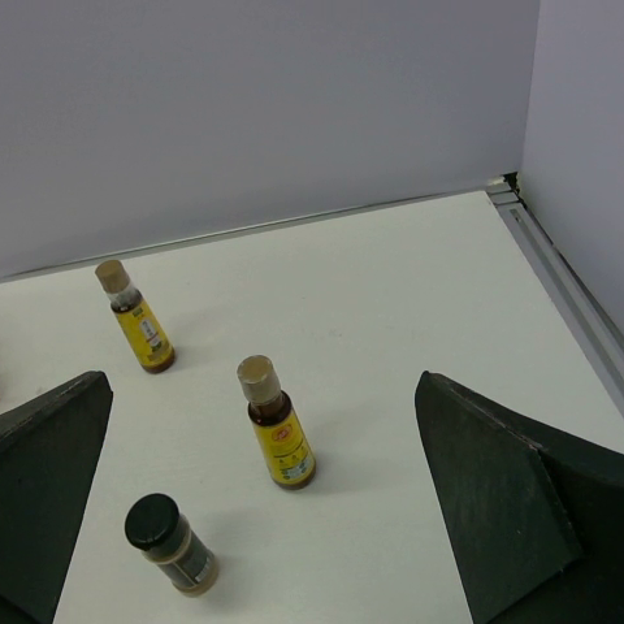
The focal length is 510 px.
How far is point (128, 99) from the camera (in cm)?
68.4
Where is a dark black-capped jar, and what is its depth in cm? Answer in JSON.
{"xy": [157, 529], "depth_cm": 35.7}
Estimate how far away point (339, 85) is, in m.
0.67
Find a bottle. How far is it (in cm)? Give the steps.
Pixel: (150, 343)
Edges: (120, 323), (148, 308)
Apparent size = √((148 − 120)² + (323 − 308)²) = 32 px
Physical size ≈ 3.6 cm
Depth = focal length × physical size / apparent size = 510 × 3.6 / 32 = 57.4 cm
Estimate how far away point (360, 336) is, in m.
0.58
